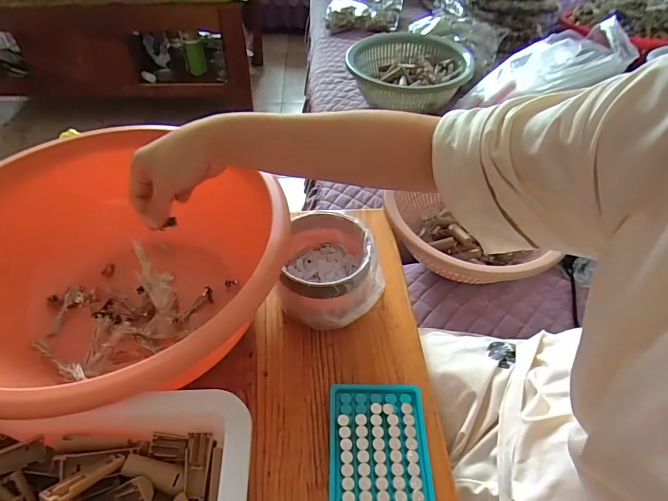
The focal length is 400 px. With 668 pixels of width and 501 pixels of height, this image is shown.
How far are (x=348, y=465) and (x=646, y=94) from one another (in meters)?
0.36

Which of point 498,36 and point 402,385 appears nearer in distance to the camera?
point 402,385

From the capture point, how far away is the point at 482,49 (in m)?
1.05

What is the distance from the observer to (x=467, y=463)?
410 mm

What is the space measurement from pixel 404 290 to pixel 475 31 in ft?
3.02

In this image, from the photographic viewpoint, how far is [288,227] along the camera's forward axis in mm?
475

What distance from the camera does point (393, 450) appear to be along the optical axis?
0.38 meters

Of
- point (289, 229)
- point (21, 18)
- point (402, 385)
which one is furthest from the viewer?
point (21, 18)

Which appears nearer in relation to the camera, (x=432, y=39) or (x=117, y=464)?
(x=117, y=464)

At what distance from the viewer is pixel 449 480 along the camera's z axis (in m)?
0.37

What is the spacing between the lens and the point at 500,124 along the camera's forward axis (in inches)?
11.70

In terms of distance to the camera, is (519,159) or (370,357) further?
(370,357)

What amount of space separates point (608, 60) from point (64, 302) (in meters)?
1.05

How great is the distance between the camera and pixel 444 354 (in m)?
0.48

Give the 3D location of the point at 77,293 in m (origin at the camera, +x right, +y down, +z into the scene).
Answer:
(-0.315, 0.053, 0.486)

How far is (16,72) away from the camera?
65.37 inches

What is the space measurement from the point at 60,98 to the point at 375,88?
1511 mm

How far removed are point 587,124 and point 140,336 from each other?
46.5cm

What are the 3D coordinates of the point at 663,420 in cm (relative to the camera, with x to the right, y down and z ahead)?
(18.1, 9.3, 21.7)

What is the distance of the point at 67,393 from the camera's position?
0.28 meters

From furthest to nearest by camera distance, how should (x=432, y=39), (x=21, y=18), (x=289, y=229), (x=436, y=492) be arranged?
(x=21, y=18) > (x=432, y=39) > (x=289, y=229) > (x=436, y=492)

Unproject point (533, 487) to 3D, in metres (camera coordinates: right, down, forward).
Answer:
(0.173, 0.206, 0.340)

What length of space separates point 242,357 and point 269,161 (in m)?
0.23
